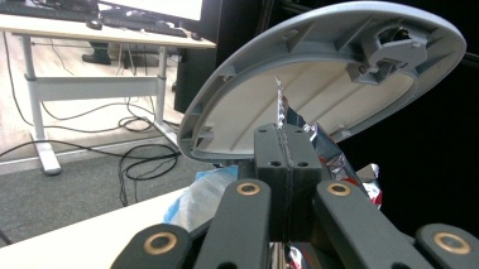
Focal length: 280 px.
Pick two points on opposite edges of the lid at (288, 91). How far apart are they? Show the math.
True size ≈ 18.4 cm
Edge pixels: (178, 143), (443, 20)
Apparent size = √((443 - 178)² + (143 - 20)²) = 292 px
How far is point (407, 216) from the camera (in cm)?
113.3
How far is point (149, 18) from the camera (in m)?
1.67
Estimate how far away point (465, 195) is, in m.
0.97
